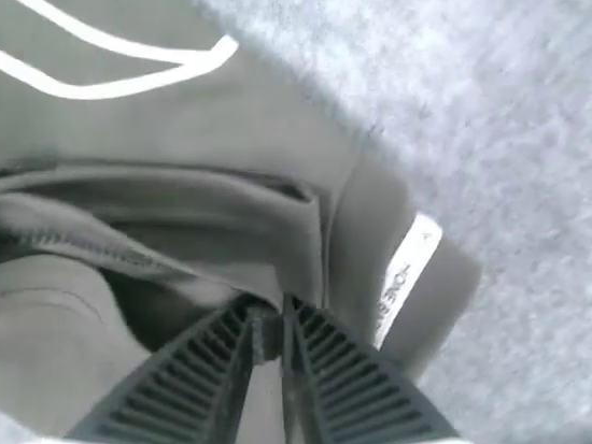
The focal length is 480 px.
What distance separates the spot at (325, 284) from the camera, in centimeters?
15.5

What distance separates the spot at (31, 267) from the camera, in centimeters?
14.5

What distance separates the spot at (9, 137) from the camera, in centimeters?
14.2

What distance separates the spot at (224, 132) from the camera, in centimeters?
14.6

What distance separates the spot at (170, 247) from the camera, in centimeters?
14.5

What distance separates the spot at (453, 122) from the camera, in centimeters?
16.7

